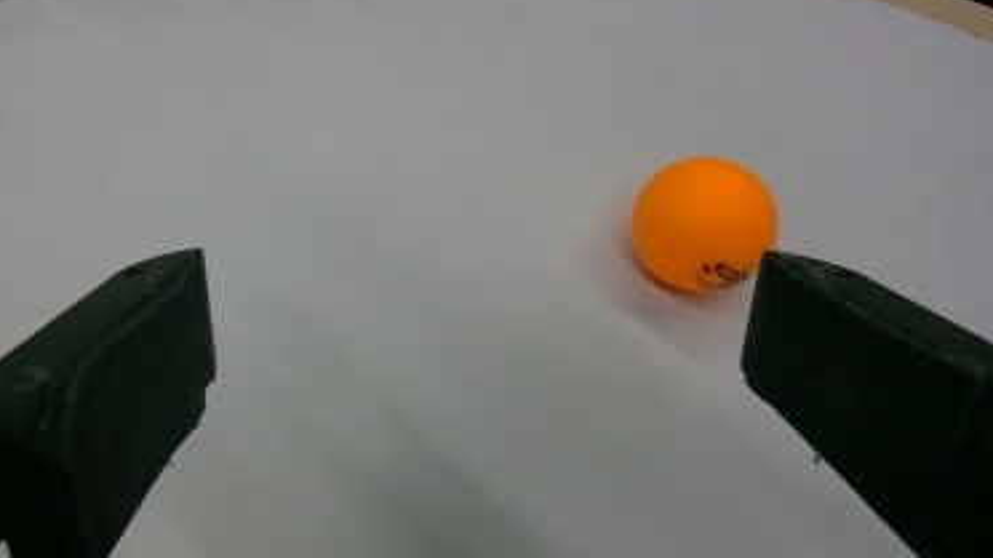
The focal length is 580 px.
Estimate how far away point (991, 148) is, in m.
0.23
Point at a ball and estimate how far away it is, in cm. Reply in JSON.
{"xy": [706, 225], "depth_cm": 15.5}
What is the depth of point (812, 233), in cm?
19.7
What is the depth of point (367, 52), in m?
0.24
